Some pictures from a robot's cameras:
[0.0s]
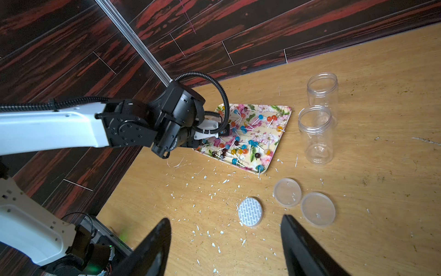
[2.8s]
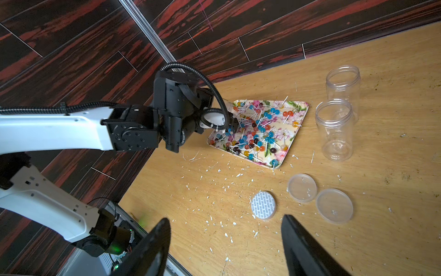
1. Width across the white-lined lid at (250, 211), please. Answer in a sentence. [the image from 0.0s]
The white-lined lid at (250, 211) measures 2.1 in across.
